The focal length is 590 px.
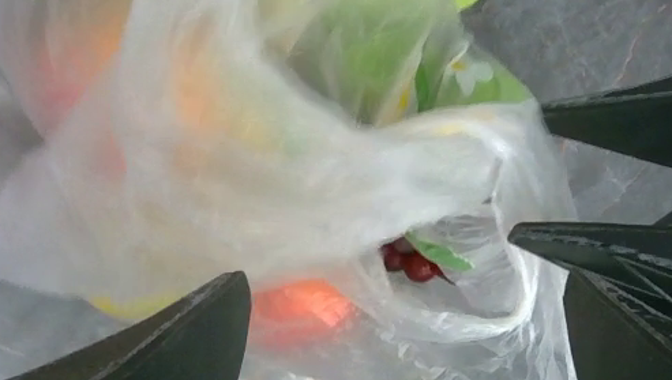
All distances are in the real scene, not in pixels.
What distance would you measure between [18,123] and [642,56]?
0.457 metres

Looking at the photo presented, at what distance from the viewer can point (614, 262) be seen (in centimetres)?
18.4

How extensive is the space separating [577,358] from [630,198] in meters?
0.385

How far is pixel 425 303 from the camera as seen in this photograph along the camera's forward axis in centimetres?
23.4

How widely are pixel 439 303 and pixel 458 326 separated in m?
0.012

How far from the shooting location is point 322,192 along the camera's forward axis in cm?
19.0

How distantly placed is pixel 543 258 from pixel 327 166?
85 mm

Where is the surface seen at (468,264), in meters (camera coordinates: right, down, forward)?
(0.054, 0.030, 0.233)

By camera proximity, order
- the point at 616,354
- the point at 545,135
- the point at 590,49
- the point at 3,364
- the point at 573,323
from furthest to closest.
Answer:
the point at 590,49 > the point at 3,364 > the point at 545,135 > the point at 573,323 > the point at 616,354

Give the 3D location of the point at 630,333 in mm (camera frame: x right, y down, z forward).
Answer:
(53, 26, 99)

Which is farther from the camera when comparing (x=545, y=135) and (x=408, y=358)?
(x=408, y=358)

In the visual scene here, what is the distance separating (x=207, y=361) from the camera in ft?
0.396

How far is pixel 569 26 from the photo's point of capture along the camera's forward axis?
44.6 centimetres

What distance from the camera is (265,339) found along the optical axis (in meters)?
0.307

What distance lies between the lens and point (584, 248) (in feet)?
0.617

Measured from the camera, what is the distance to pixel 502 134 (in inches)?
8.03

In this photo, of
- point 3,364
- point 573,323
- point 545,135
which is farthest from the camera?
point 3,364

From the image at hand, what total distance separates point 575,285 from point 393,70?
0.145m

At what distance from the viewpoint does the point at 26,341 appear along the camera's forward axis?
0.963 ft

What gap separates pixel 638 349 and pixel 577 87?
0.392m

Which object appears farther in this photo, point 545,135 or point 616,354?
point 545,135

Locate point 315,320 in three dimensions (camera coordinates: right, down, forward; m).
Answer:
(-0.010, 0.066, 0.300)
